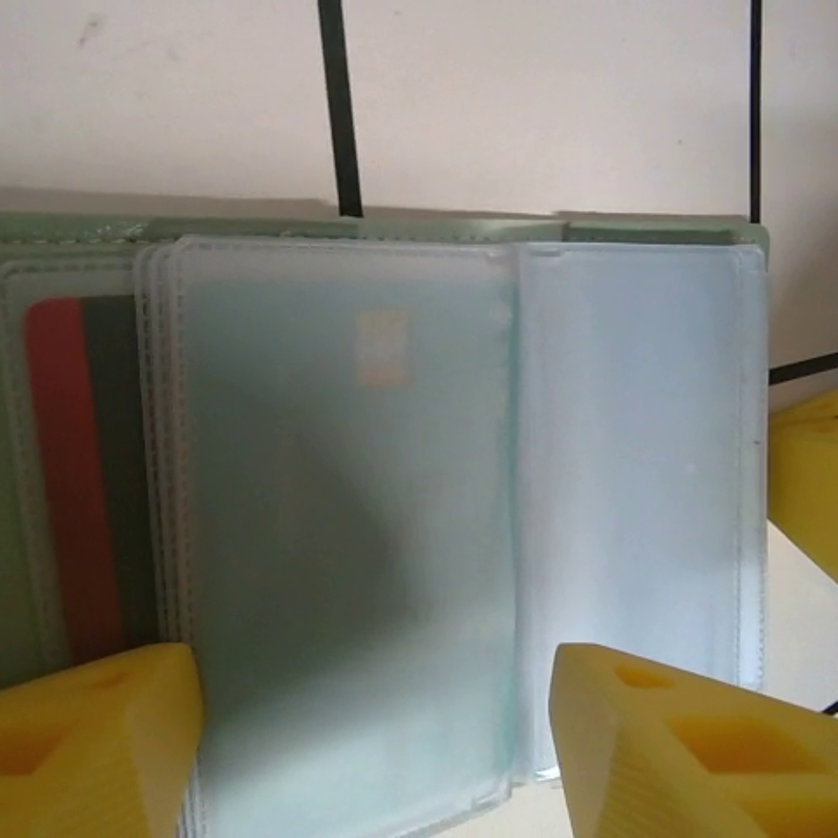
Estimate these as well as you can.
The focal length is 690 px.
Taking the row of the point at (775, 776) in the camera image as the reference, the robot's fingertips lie above it.
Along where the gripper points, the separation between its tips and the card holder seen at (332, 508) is 1.2 cm.
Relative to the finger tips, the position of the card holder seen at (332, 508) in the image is higher.
